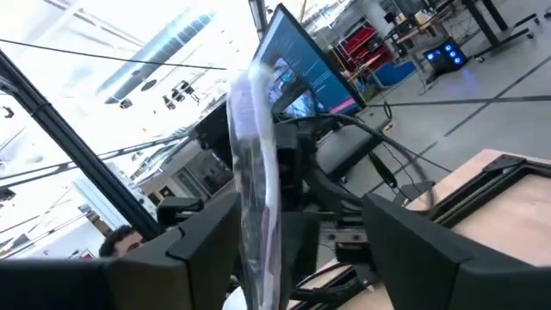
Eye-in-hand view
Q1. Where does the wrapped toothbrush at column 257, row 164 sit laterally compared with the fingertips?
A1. Left 1.9 centimetres.

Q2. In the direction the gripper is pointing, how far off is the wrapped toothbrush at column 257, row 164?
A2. Roughly 2.7 centimetres.

